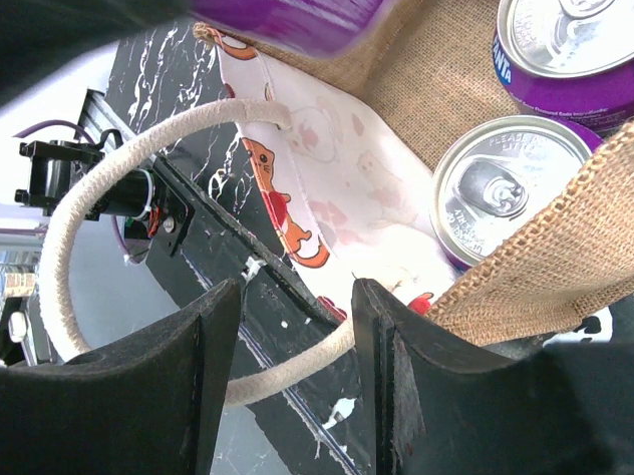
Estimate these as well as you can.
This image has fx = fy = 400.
Tell me how far into the scene the point at (219, 188) sits, measured from the camera. Use centimetres.
Answer:
42.8
Quick one: depth of the point at (534, 301), in centimetres?
Answer:
12.6
Is the camera more than 20 cm away from the point at (507, 288)? (Y/N)
Answer:
N
How far away does the point at (308, 314) sit from the point where this was shot, in centimetres?
Answer:
33.8
